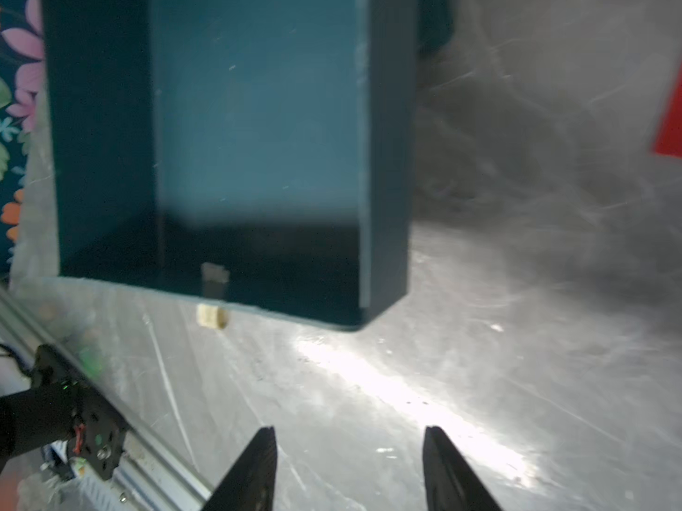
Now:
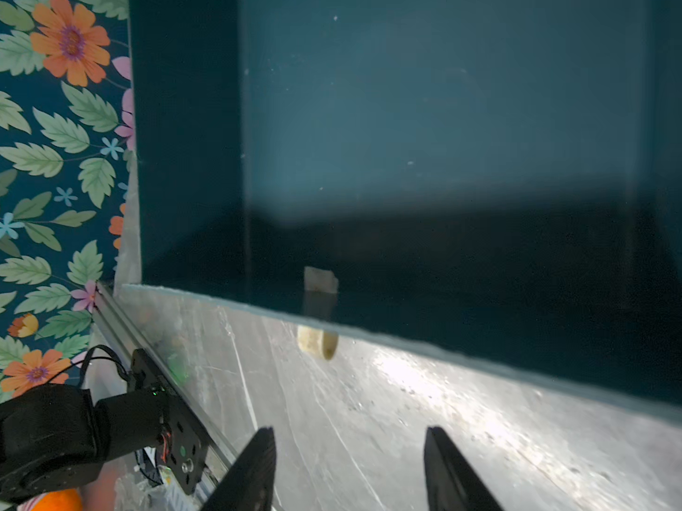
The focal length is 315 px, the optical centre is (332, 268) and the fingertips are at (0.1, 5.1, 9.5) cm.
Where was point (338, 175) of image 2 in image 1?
[238, 189]
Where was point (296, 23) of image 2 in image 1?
[200, 59]
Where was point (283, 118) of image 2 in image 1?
[190, 137]
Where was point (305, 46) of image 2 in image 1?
[209, 81]
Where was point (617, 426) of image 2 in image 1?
[432, 369]
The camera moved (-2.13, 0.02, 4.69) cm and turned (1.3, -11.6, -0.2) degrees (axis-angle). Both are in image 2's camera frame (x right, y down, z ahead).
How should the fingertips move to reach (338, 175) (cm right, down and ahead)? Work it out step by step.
Same point in image 1: (238, 189)
Lens distortion: small
Without the rotation = (238, 189) rotated by (-1.3, 11.6, 0.2) degrees = (305, 199)
Shift in x = 305 - 338 = -33 px
Pixels from centre = 305 - 332 = -27 px
Depth = (focal length * move right - pixels from centre * move ahead) / shift = (315 * (-2.13) - (-27) * 4.69) / (-33) = (-670.95 - (-126.63)) / (-33) = -544.32 / (-33) = 16.5 cm
Right of the camera ≈ 0.3 cm
Down from the camera ≈ -4.6 cm
Offset = (right, down, depth) - fingertips = (0.3, -4.6, 16.5) - (0.1, 5.1, 9.5) = (0.2, -9.7, 7.0) cm
Between the fingers? no
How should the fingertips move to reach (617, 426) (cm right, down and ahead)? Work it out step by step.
Same point in image 1: (432, 369)
Lens distortion: small
Without the rotation = (432, 369) rotated by (-1.3, 11.6, 0.2) degrees = (509, 387)
Shift in x = 509 - 617 = -108 px
Pixels from centre = 509 - 332 = 177 px
Depth = (focal length * move right - pixels from centre * move ahead) / shift = (315 * (-2.13) - 177 * 4.69) / (-108) = (-670.95 - 830.13) / (-108) = -1501.08 / (-108) = 13.9 cm
Right of the camera ≈ 12.6 cm
Down from the camera ≈ 6.5 cm
Offset = (right, down, depth) - fingertips = (12.6, 6.5, 13.9) - (0.1, 5.1, 9.5) = (12.5, 1.4, 4.4) cm
Between the fingers? no
